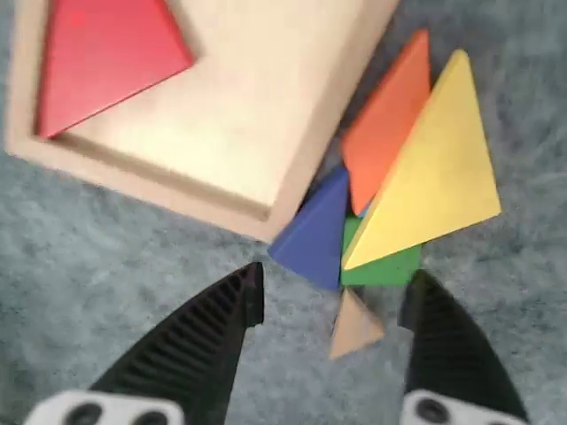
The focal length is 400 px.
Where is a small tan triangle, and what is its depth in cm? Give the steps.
Pixel: (354, 323)
Edges: (335, 322), (384, 332)
Size in pixels = √((384 − 335)² + (332 − 322)²) = 50 px
True size ≈ 2.5 cm
Depth = focal length × true size / size in pixels = 400 × 2.5 / 50 = 20.0 cm
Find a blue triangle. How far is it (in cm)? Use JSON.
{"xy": [314, 234], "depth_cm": 16.9}
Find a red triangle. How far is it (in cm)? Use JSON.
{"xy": [107, 53], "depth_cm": 14.4}
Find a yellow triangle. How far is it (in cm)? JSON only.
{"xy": [434, 177], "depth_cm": 15.6}
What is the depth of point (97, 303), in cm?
20.7
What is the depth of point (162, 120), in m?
0.16
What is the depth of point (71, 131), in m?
0.17
